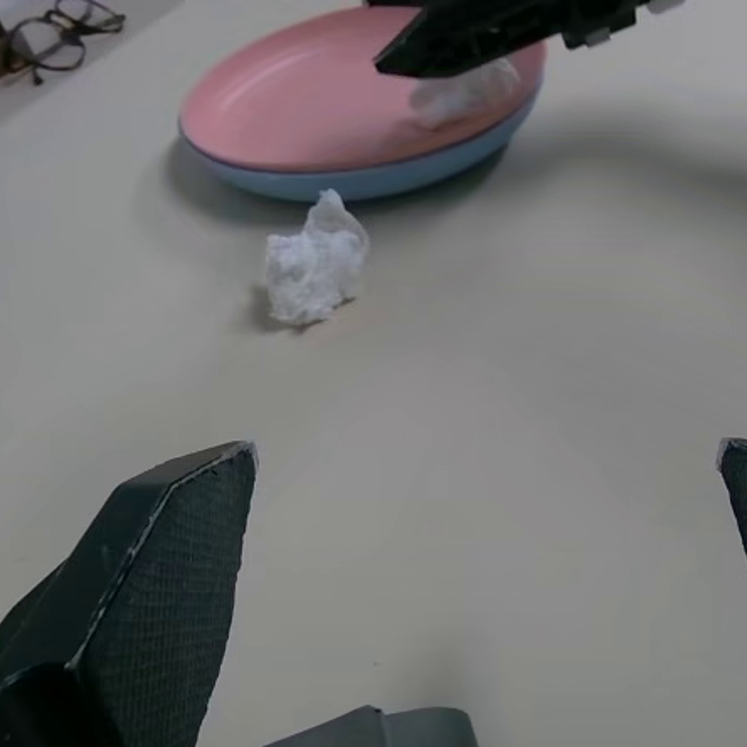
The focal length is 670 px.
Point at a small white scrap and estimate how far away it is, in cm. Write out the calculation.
Position in the image: (461, 93)
Opposite edges: (412, 109), (520, 78)
Apparent size = √((520 - 412)² + (109 - 78)²) = 112 px
Real size ≈ 5.6 cm
Distance = focal length × real size / apparent size = 670 × 5.6 / 112 = 33.5 cm
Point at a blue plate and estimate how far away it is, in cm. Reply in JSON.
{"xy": [342, 177], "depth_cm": 29.2}
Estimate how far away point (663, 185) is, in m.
0.296
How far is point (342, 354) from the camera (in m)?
0.250
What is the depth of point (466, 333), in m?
0.248
